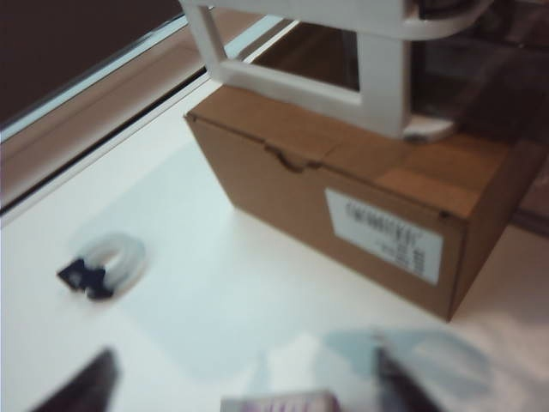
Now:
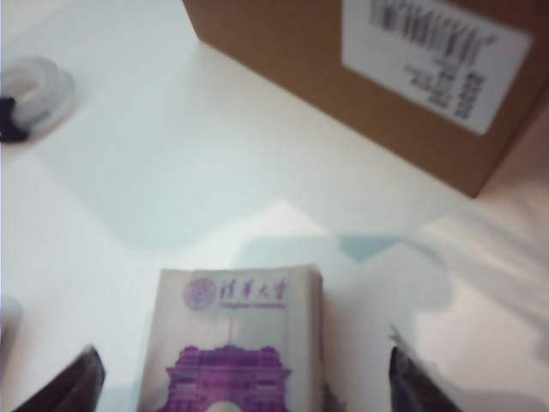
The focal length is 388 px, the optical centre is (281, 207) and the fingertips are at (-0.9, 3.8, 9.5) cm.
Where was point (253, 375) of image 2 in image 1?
out of view
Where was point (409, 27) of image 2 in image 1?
[371, 222]
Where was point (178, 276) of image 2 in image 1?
[235, 404]
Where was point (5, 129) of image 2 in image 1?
[98, 291]
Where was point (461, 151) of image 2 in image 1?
[427, 293]
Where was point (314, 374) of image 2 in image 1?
out of view
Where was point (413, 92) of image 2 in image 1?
[385, 255]
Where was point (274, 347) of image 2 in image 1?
out of view
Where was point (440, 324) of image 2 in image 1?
out of view
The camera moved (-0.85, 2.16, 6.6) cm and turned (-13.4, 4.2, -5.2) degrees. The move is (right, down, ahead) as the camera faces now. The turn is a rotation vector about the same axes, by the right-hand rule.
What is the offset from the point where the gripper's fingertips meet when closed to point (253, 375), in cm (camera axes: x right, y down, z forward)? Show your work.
Match in image 1: out of view, so can't triangulate
Estimated depth ~ 10.7 cm
Right of the camera = (x - centre x) * depth / focal length = (253 - 281) * 10.7 / 388 = -0.8 cm
Down from the camera = (y - centre y) * depth / focal length = (375 - 207) * 10.7 / 388 = 4.6 cm
Offset = (right, down, depth) - fingertips = (-0.8, 4.6, 10.7) - (-0.9, 3.8, 9.5) = (0.1, 0.8, 1.2) cm
Between the fingers? maybe
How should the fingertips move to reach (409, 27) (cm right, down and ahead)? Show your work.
Match in image 1: (371, 222)
Lens distortion: small
Without the rotation = (371, 222) rotated by (13.4, -4.2, 5.2) degrees = (345, 138)
Disparity in y = 138 - 27 = 111 px
Pixels from centre = 138 - 207 = -69 px
Depth = (focal length * move down - pixels from centre * move ahead) / disparity = (388 * 2.16 - (-69) * 6.6) / 111 = (838.08 - (-455.4)) / 111 = 1293.48 / 111 = 11.7 cm
Right of the camera = (x - centre x) * depth / focal length = (409 - 281) * 11.7 / 388 = 3.9 cm
Down from the camera = (y - centre y) * depth / focal length = (27 - 207) * 11.7 / 388 = -5.4 cm
Offset = (right, down, depth) - fingertips = (3.9, -5.4, 11.7) - (-0.9, 3.8, 9.5) = (4.8, -9.2, 2.2) cm
Between the fingers? no
